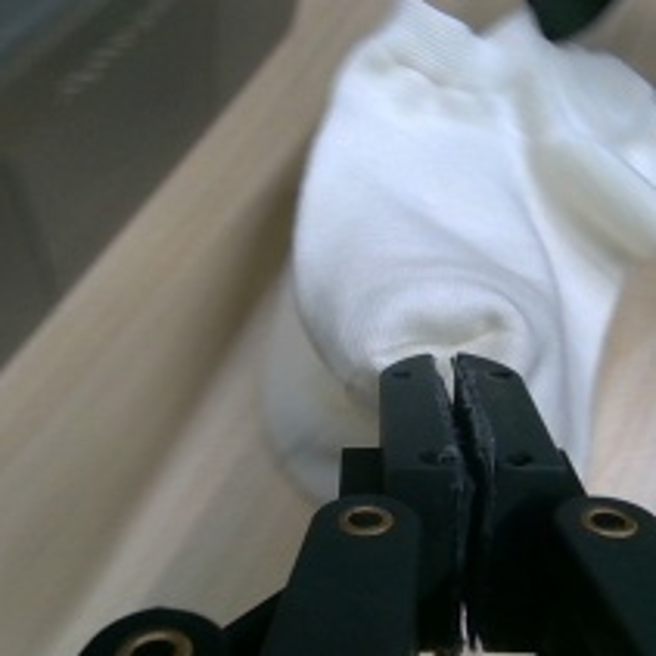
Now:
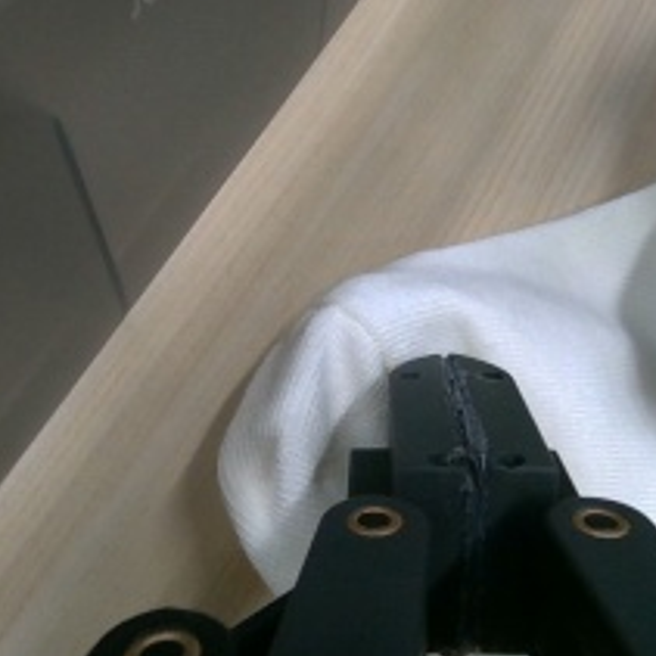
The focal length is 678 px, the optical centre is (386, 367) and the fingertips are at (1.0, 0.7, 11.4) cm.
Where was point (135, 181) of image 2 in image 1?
[69, 203]
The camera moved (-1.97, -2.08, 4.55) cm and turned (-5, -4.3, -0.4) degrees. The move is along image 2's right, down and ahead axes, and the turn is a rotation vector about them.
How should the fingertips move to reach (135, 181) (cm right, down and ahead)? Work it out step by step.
In image 1: (69, 203)
Lens distortion: small
Corrected for the turn = (69, 203) rotated by (5, 4.3, 0.4) degrees = (123, 143)
Parallax in y = 143 - 181 = -38 px
Pixels from centre = 143 - 367 = -224 px
Depth = (focal length × move down - pixels from centre × move ahead) / parallax = (678 × (-2.08) - (-224) × 4.55) / (-38) = (-1410.24 - (-1019.2)) / (-38) = -391.04 / (-38) = 10.3 cm
Right of the camera = (x - centre x) × depth / focal length = (135 - 386) × 10.3 / 678 = -3.8 cm
Down from the camera = (y - centre y) × depth / focal length = (181 - 367) × 10.3 / 678 = -2.8 cm
Offset = (right, down, depth) - fingertips = (-3.8, -2.8, 10.3) - (1.0, 0.7, 11.4) = (-4.8, -3.5, -1.1) cm
Is that point where the fingertips would close? no
